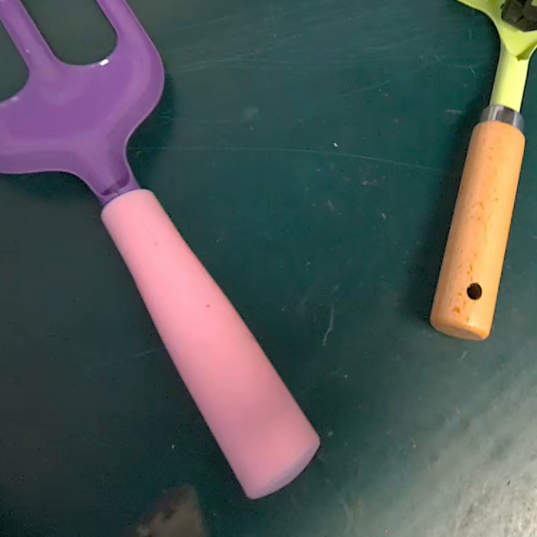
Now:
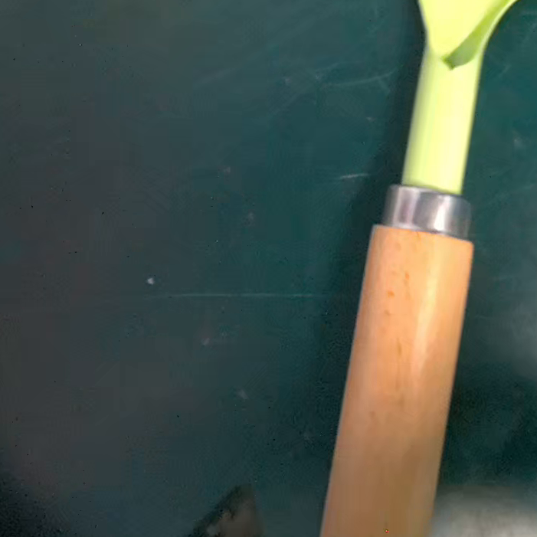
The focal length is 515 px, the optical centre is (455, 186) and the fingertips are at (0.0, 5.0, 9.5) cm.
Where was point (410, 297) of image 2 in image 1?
[500, 152]
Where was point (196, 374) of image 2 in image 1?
[358, 200]
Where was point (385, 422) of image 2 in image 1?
[487, 207]
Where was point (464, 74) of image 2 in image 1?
[522, 65]
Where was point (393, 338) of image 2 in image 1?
[492, 169]
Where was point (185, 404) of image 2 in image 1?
[349, 216]
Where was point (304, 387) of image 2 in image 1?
[421, 217]
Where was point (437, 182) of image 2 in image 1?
[510, 106]
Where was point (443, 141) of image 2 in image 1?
[513, 89]
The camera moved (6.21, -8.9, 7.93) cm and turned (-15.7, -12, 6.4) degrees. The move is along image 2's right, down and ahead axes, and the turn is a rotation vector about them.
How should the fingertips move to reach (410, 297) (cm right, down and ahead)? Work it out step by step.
Same point in image 1: (500, 152)
Lens distortion: small
With the camera's turn undone = (500, 152) rotated by (15.7, 12, -6.4) degrees = (606, -13)
Parallax in y = -13 - 297 = -310 px
Pixels from centre = -13 - 186 = -199 px
Depth = (focal length * move down - pixels from centre * move ahead) / parallax = (515 * (-8.9) - (-199) * 7.93) / (-310) = (-4583.5 - (-1578.07)) / (-310) = -3005.43 / (-310) = 9.7 cm
Right of the camera = (x - centre x) * depth / focal length = (410 - 455) * 9.7 / 515 = -0.8 cm
Down from the camera = (y - centre y) * depth / focal length = (297 - 186) * 9.7 / 515 = 2.1 cm
Offset = (right, down, depth) - fingertips = (-0.8, 2.1, 9.7) - (0.0, 5.0, 9.5) = (-0.8, -2.9, 0.2) cm
Between the fingers? no
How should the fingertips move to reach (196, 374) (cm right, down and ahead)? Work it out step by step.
Same point in image 1: (358, 200)
Lens distortion: small
With the camera's turn undone = (358, 200) rotated by (15.7, 12, -6.4) degrees = (460, 62)
Parallax in y = 62 - 374 = -312 px
Pixels from centre = 62 - 186 = -124 px
Depth = (focal length * move down - pixels from centre * move ahead) / parallax = (515 * (-8.9) - (-124) * 7.93) / (-312) = (-4583.5 - (-983.32)) / (-312) = -3600.18 / (-312) = 11.5 cm
Right of the camera ≈ -5.8 cm
Down from the camera ≈ 3.9 cm
Offset = (right, down, depth) - fingertips = (-5.8, 3.9, 11.5) - (0.0, 5.0, 9.5) = (-5.8, -1.1, 2.0) cm
Between the fingers? no
